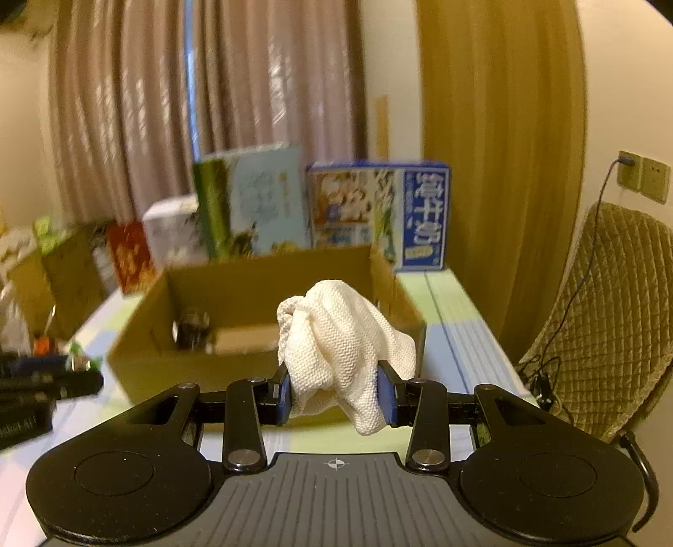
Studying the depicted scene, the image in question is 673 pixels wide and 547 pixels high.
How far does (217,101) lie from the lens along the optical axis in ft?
3.939

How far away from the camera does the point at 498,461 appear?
0.051 m

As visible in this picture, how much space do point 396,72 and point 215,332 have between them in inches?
31.12

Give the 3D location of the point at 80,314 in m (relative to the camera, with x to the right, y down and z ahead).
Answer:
(-1.103, 0.098, 1.026)

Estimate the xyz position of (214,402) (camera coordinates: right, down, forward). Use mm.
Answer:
(-37, 34, 87)

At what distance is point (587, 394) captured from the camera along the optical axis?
58.5cm

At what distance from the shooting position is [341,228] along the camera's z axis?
624 mm

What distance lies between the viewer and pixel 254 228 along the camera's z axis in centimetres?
57.9

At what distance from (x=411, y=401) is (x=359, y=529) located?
2.34 inches

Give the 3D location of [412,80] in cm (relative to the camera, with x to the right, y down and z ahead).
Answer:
(17.8, -48.8, 59.4)

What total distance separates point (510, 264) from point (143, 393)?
0.871m

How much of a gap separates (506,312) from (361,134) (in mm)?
1023

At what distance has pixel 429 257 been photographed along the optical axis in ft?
2.102

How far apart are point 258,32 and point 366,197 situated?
1191 millimetres

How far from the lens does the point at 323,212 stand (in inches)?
24.02

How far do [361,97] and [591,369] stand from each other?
4.535 ft

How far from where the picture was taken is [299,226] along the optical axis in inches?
23.01

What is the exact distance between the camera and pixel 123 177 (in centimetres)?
129.9

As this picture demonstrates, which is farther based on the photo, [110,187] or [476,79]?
[110,187]

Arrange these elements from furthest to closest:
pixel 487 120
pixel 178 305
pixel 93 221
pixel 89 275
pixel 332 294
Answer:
pixel 93 221
pixel 89 275
pixel 487 120
pixel 178 305
pixel 332 294

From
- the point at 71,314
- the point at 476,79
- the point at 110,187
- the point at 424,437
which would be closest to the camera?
the point at 424,437

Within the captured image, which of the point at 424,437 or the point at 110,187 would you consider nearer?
the point at 424,437

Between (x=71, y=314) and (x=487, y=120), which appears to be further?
(x=71, y=314)
